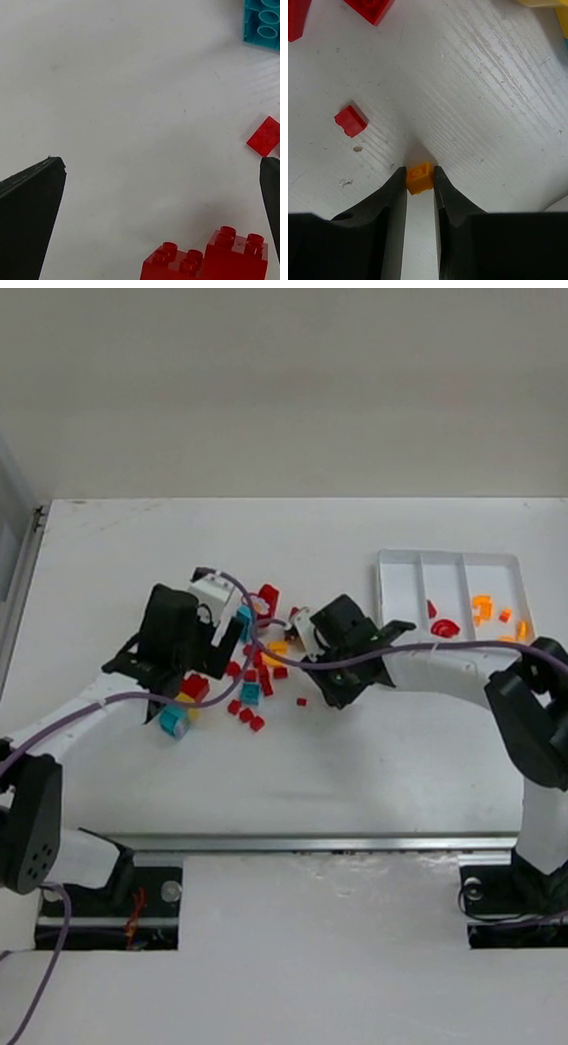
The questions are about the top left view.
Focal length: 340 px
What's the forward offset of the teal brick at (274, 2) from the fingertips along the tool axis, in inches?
Moving straight along its axis, the tool tip reaches the level of the teal brick at (274, 2) after 3.4 in.
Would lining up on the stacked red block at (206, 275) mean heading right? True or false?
True
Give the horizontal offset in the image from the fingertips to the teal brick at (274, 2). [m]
Centering the tool tip on the teal brick at (274, 2) calls for a sideways translation of 0.062 m to the right.
